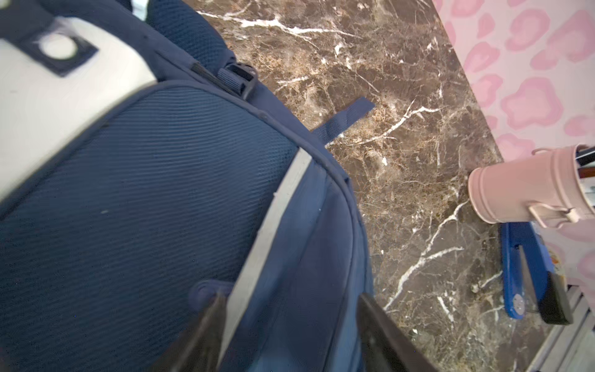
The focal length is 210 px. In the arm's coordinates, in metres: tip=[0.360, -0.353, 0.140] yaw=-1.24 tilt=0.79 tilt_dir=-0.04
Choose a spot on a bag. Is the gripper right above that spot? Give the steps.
Bag: at (174, 194)
Where the gripper would land: (244, 272)
Error right in the picture ≈ -0.056 m
Error up in the picture ≈ 0.051 m
Picture right, in the arm's axes = (cos(yaw), sin(yaw)) = (cos(-1.24), sin(-1.24)) = (0.325, -0.946)
Picture up, in the arm's axes = (-sin(yaw), cos(yaw)) = (0.946, 0.325)
Move = error right × picture right + error up × picture up = -0.056 × (0.325, -0.946) + 0.051 × (0.946, 0.325) = (0.030, 0.070) m
New position = tip + move = (0.360, -0.353) + (0.030, 0.070) = (0.390, -0.283) m
Length of the move = √(0.030² + 0.070²) = 0.076 m
Lined up (within 0.02 m)? 0.076 ≥ 0.02, so no
